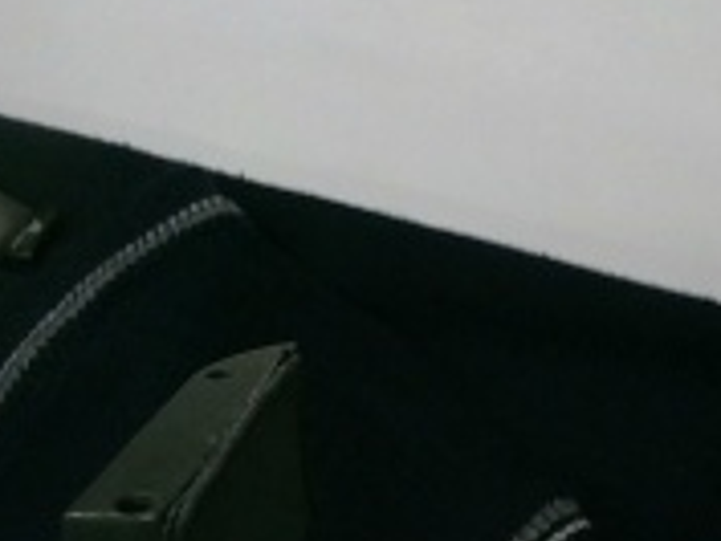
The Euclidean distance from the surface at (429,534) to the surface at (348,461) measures 0.023 m.
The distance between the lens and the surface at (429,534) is 0.161 m.
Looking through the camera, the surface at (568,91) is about 0.261 m away.
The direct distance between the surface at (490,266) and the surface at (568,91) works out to 0.085 m.
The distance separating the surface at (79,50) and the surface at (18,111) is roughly 0.034 m.
